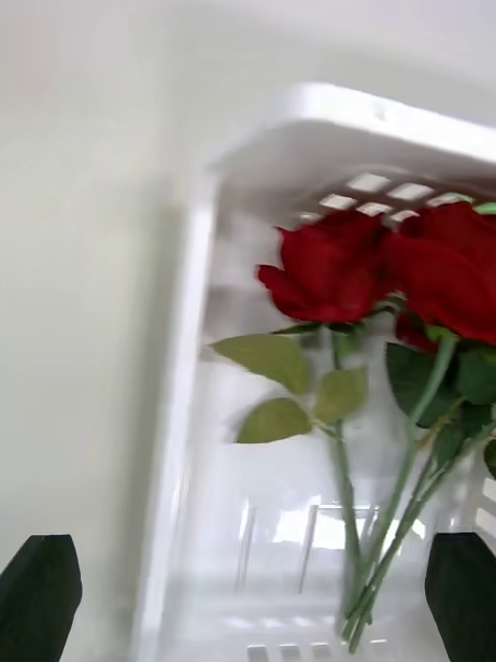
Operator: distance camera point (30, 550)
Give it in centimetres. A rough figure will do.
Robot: 9 centimetres
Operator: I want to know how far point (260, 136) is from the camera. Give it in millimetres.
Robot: 194 millimetres
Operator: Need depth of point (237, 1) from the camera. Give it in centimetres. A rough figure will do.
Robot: 26 centimetres
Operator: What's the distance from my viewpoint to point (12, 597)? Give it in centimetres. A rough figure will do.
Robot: 8 centimetres
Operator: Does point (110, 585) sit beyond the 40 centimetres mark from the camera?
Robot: no
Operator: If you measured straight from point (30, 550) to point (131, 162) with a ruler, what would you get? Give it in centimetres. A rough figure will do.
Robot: 24 centimetres
